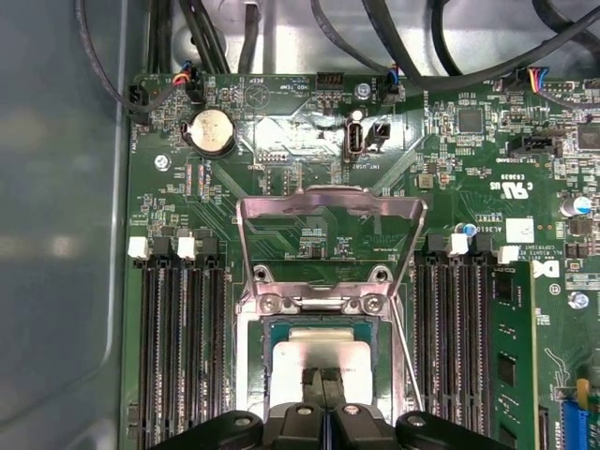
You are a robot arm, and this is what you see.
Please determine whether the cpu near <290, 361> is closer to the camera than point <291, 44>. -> yes
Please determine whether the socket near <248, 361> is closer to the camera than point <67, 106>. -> no
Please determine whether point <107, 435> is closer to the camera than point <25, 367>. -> no
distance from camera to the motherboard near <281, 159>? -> 17.7 cm
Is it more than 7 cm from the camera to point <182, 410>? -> yes
